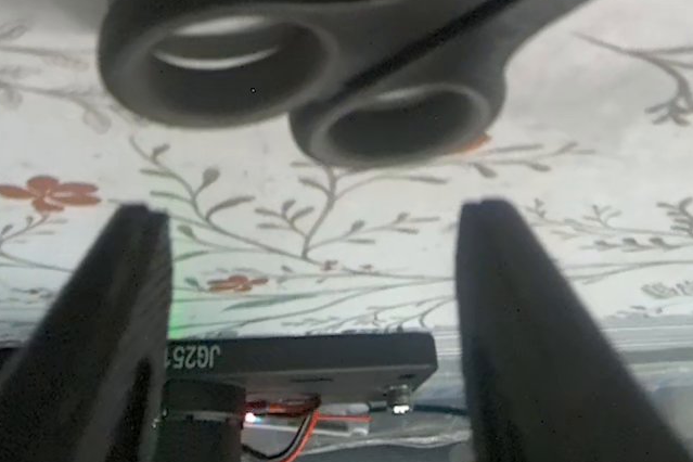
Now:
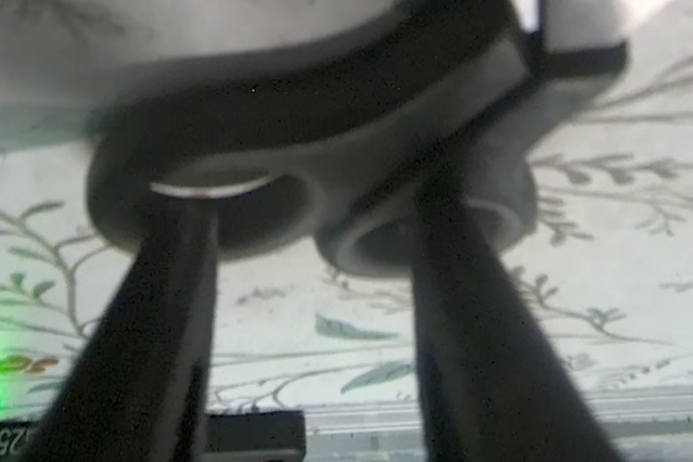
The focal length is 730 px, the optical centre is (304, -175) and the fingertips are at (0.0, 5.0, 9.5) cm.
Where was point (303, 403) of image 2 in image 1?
[438, 325]
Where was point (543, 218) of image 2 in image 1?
out of view
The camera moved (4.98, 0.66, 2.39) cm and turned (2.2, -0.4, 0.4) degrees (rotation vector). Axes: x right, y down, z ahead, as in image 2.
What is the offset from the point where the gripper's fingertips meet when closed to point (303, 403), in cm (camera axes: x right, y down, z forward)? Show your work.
Match in image 1: (438, 325)
Lens distortion: small
With the camera's turn undone = (438, 325) rotated by (-2.2, 0.4, -0.4) degrees = (451, 367)
Shift in x = 451 − 303 = 148 px
Pixels from centre = 451 − 304 = 147 px
Depth = (focal length × move right − pixels from centre × move ahead) / shift = (730 × 4.98 − 147 × 2.39) / 148 = (3635.4 − 351.33) / 148 = 3284.07 / 148 = 22.2 cm
Right of the camera ≈ 0.0 cm
Down from the camera ≈ 16.5 cm
Offset = (right, down, depth) − fingertips = (0.0, 16.5, 22.2) − (0.0, 5.0, 9.5) = (0.0, 11.5, 12.7) cm
Between the fingers? no
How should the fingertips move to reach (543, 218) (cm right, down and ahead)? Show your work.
Match in image 1: out of view, so can't triangulate
Depth ≈ 12.4 cm
Right of the camera ≈ 4.1 cm
Down from the camera ≈ 6.3 cm
Offset = (right, down, depth) − fingertips = (4.1, 6.3, 12.4) − (0.0, 5.0, 9.5) = (4.1, 1.3, 2.9) cm
Between the fingers? no
